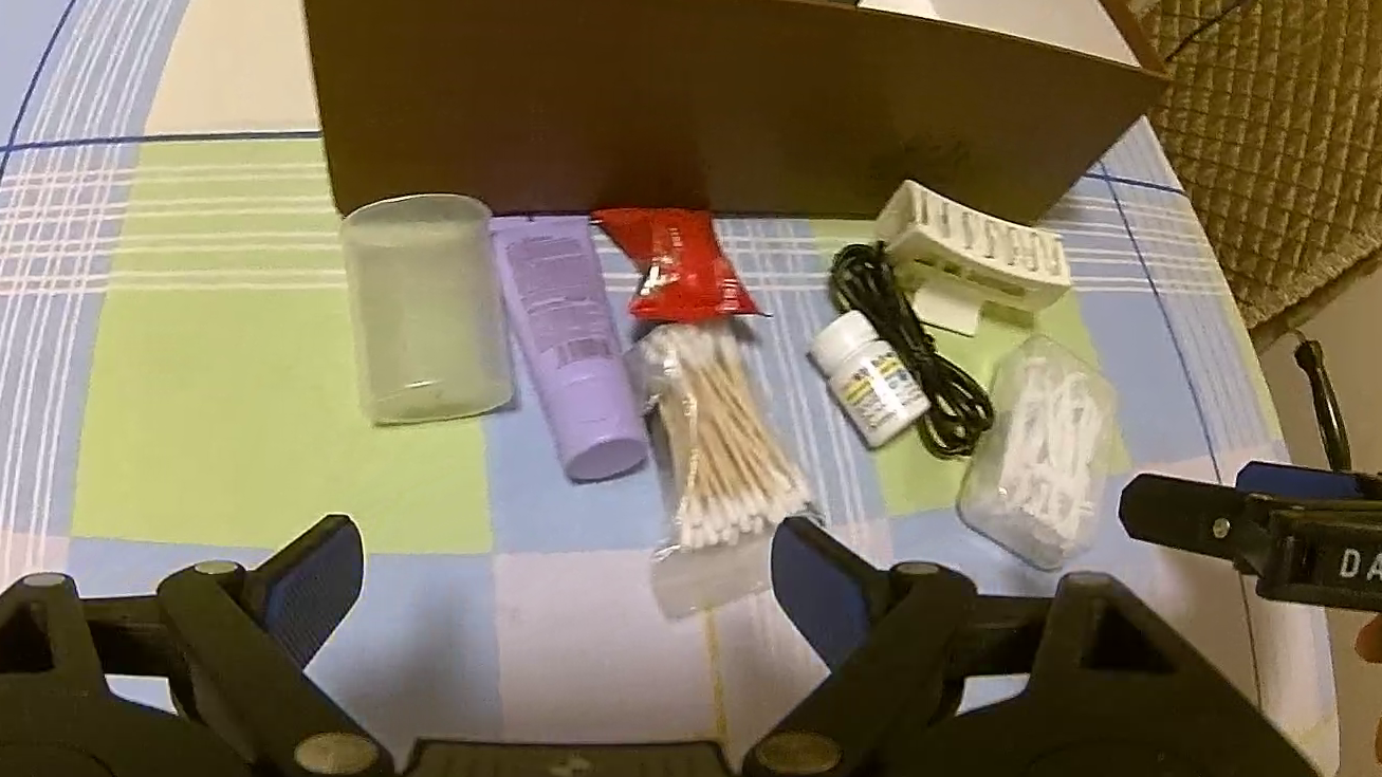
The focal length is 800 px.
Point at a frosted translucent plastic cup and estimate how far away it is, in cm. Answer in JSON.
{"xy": [425, 306], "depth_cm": 27.2}
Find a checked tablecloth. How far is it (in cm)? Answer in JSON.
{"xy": [165, 322], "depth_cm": 26.6}
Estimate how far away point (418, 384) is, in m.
0.259
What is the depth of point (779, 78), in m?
0.246
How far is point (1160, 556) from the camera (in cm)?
28.1
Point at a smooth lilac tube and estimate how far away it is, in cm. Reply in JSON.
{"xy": [569, 354], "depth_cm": 26.1}
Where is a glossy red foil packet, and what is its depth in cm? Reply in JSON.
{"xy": [675, 274], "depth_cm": 27.6}
